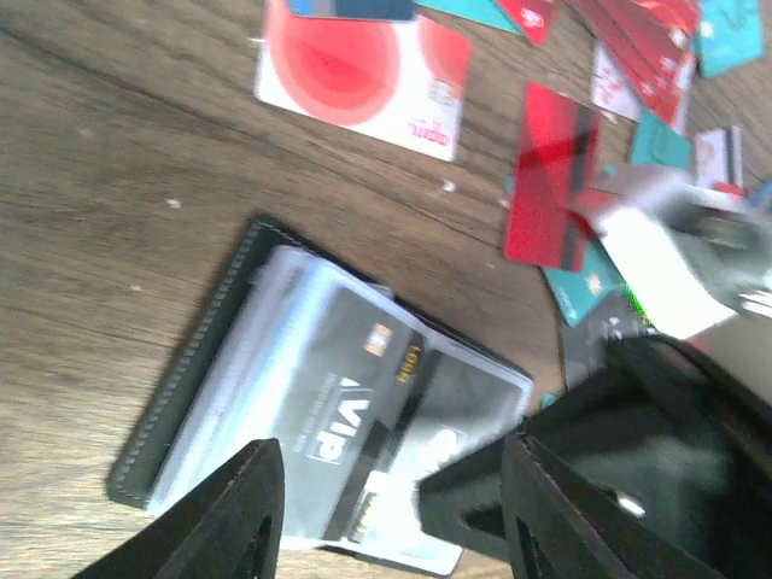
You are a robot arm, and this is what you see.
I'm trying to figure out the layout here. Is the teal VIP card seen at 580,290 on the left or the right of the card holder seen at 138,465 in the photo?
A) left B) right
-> B
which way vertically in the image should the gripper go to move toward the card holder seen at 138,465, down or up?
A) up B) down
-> B
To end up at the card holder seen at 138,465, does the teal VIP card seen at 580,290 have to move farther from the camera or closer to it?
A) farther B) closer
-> B
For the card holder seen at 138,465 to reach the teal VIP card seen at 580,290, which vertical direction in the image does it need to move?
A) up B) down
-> A
